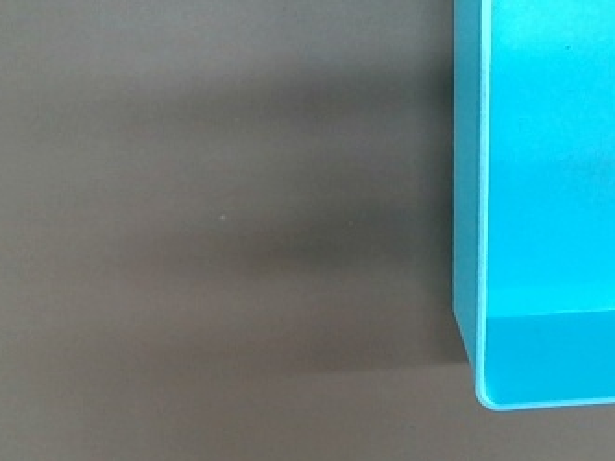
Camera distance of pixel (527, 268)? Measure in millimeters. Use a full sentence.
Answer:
From where the picture was taken, pixel (527, 268) is about 505 mm away.
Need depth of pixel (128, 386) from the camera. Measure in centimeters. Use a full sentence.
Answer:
The range from the camera to pixel (128, 386) is 52.2 cm.
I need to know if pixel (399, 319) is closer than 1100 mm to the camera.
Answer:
Yes.
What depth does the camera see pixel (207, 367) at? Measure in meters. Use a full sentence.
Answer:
The distance between the lens and pixel (207, 367) is 0.520 m.
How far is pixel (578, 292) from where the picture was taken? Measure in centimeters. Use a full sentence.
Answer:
Pixel (578, 292) is at a depth of 51.1 cm.
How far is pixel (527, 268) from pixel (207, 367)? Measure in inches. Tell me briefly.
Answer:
Straight-line distance, pixel (527, 268) to pixel (207, 367): 9.3 in.
